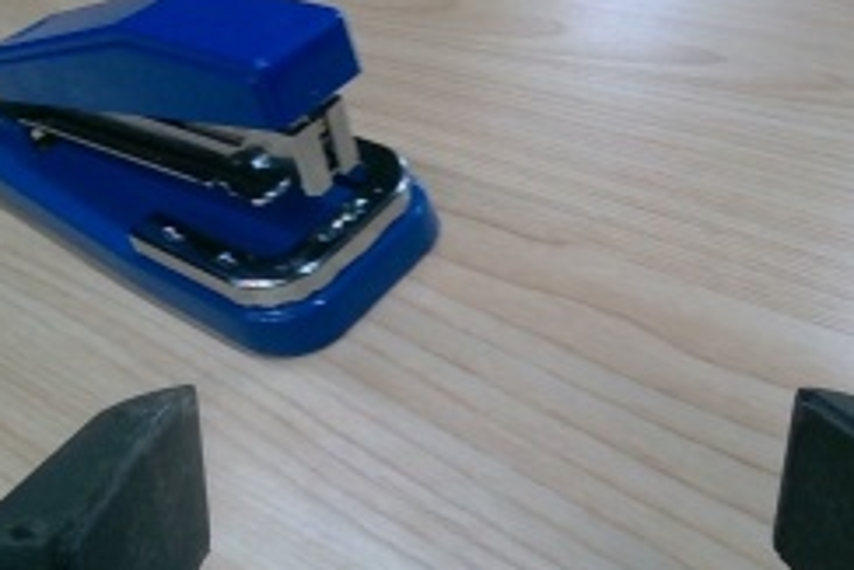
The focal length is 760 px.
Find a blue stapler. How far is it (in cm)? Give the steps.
Pixel: (169, 141)
Endpoints: (33, 27), (417, 257)
Apparent span = √((417 − 33)² + (257 − 27)²) = 448 px
True span ≈ 10.3 cm
Distance from the camera = focal length × true span ÷ apparent span = 760 × 10.3 ÷ 448 = 17.5 cm
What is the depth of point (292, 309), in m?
0.156
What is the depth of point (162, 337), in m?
0.168
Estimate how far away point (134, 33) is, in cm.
14.3
